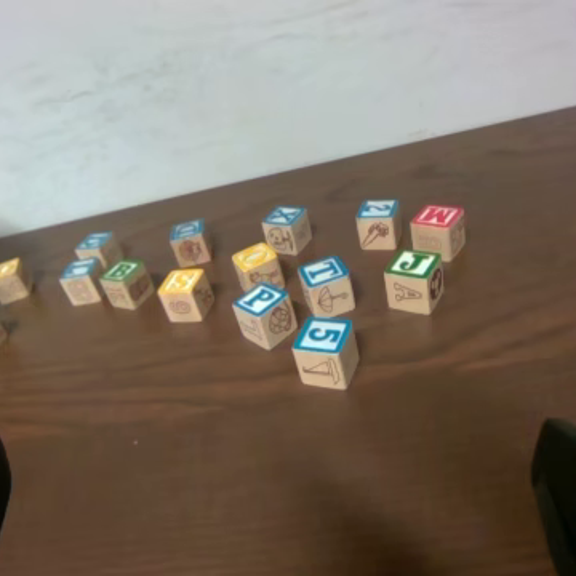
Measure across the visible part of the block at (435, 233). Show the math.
True size ≈ 3.8 cm
Edges: (412, 233), (464, 233)
Size in pixels = 464 - 412 = 52 px
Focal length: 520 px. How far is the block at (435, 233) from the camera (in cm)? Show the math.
Distance from the camera = focal length * true size / size in pixels = 520 * 3.8 / 52 = 38.0 cm
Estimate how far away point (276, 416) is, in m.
0.309
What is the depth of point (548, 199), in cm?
42.3
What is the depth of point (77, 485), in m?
0.304
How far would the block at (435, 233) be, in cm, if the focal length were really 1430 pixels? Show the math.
Distance from the camera = focal length * true size / size in pixels = 1430 * 3.8 / 52 = 104.5 cm
